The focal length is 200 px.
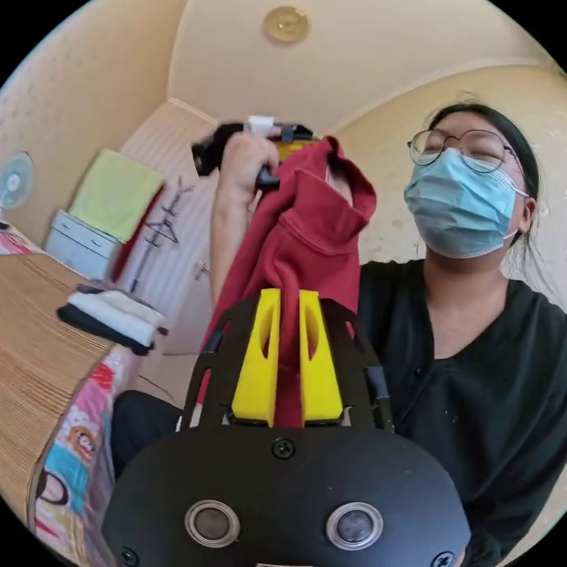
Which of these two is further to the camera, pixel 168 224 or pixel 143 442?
pixel 168 224

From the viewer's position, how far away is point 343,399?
2.43 inches

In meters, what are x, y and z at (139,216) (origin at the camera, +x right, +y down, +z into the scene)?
(-1.715, -0.810, 1.933)

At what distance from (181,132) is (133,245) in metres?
1.82

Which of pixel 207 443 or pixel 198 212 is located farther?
pixel 198 212

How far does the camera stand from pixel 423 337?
283mm

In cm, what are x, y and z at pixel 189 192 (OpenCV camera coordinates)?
(-130.7, -126.0, 242.1)

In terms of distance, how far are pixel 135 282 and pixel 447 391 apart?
2980 millimetres

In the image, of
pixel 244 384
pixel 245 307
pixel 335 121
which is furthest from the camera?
pixel 335 121

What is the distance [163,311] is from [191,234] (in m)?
1.12

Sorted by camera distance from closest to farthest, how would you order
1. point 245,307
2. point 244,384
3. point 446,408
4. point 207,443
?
point 207,443, point 244,384, point 245,307, point 446,408

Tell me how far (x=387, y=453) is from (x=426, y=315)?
0.34 m

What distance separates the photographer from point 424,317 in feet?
0.98

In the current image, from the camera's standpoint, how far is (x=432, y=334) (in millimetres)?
274

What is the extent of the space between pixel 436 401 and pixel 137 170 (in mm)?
3002

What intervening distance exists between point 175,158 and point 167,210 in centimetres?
82.4

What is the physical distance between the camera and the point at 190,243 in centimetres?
251.7

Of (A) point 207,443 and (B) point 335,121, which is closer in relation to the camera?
(A) point 207,443

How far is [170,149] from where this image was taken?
2.23 metres

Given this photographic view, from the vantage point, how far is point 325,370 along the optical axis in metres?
0.07

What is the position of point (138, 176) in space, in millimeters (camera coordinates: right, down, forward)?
(-1757, -1308, 1832)

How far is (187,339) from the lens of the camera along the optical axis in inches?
86.34

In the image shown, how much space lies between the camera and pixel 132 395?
409mm
